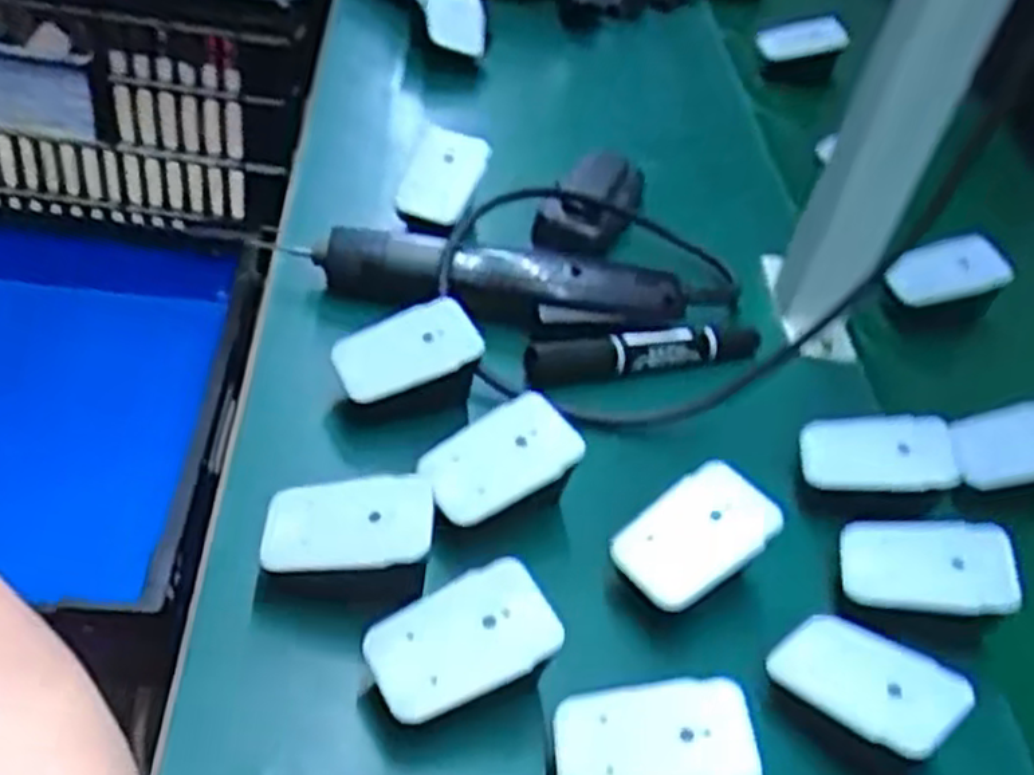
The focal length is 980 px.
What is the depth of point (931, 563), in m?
0.42
